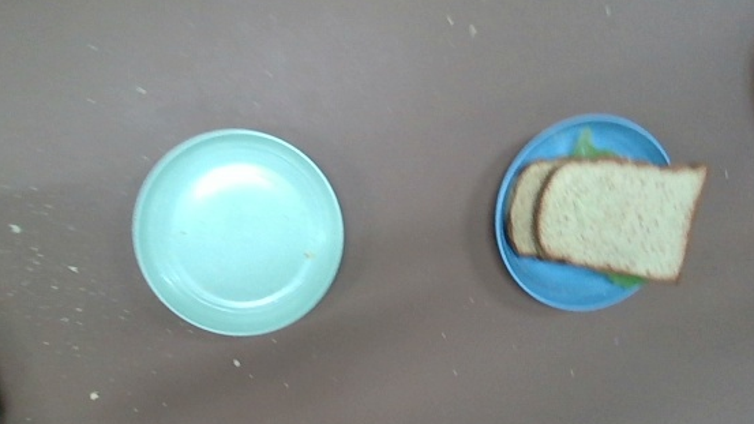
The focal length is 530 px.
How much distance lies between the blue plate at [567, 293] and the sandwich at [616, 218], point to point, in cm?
distance from the blue plate to the sandwich is roughly 9.9 cm
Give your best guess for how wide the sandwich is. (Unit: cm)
To fit around the sandwich, the fingers should spread 10.7 cm.
